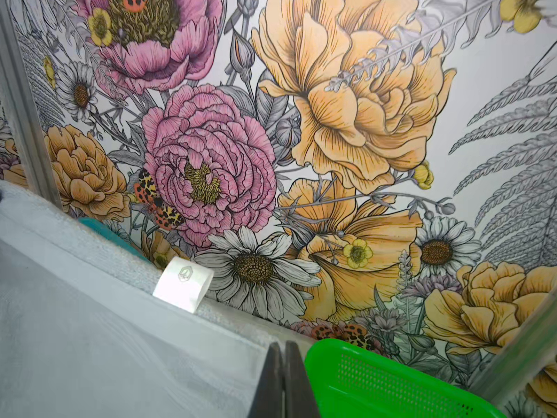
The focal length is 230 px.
Operator: How far is pixel column 439, row 52 from where the picture was taken? [inches] Tell me briefly.
Robot: I'd say 13.6 in.
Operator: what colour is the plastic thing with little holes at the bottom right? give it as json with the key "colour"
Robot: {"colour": "green"}
Operator: i need the depth for pixel column 518, row 101
[inches] Tell me briefly.
Robot: It's about 13.2 in away.
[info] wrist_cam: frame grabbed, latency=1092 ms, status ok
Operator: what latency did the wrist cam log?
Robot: the wrist cam logged a latency of 1092 ms.
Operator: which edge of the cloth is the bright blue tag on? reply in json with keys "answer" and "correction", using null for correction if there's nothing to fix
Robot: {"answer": "the upper edge", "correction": "the tag is white, not bright blue"}
Operator: Estimate the camera's range to the green basket at column 389, row 380. [inches] Tell me briefly.
Robot: 17.2 in or so.
Operator: How far off is pixel column 478, row 233 from whoever took this picture? [inches] Tell me briefly.
Robot: Estimated at 15.8 in.
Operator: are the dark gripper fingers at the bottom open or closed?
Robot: closed together
